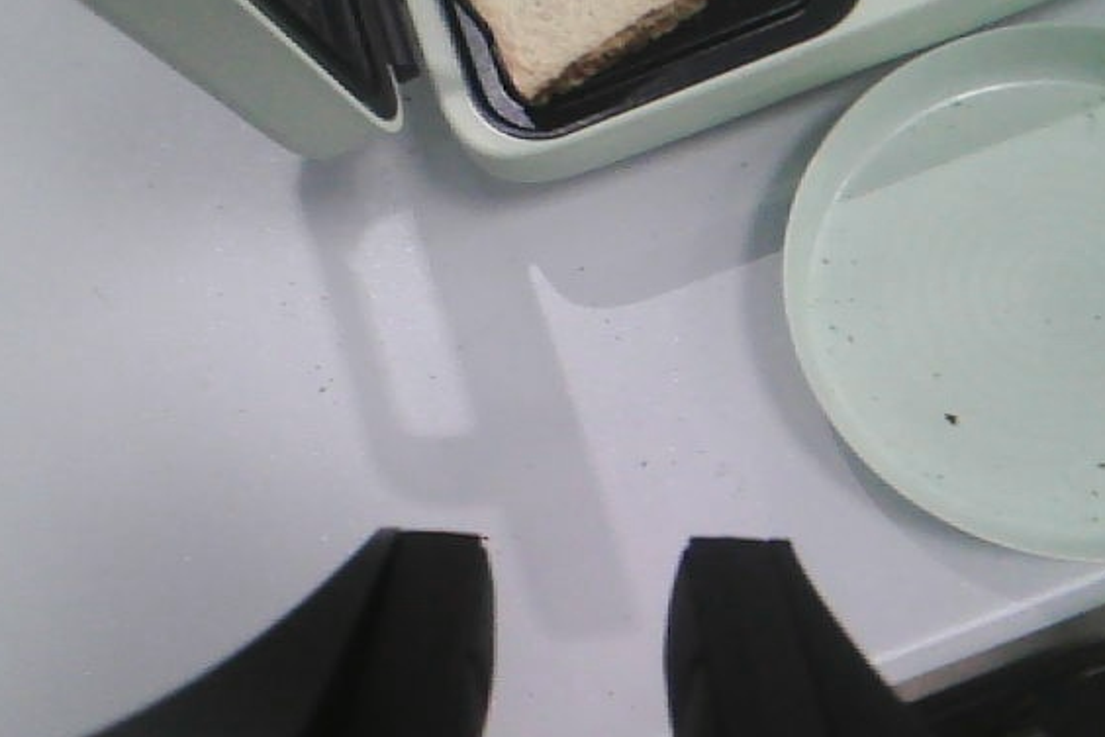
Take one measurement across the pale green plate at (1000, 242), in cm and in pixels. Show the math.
Real size ≈ 18.0 cm
Edges: (998, 32), (998, 541)
Size in the image = 541 - 32 = 509 px
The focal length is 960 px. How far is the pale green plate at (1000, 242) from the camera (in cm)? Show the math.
Distance from the camera = focal length * real size / size in the image = 960 * 18.0 / 509 = 33.9 cm
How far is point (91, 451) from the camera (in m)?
0.380
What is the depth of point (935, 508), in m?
0.317
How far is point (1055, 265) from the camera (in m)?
0.342
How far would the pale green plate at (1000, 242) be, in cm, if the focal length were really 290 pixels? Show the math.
Distance from the camera = focal length * real size / size in the image = 290 * 18.0 / 509 = 10.3 cm
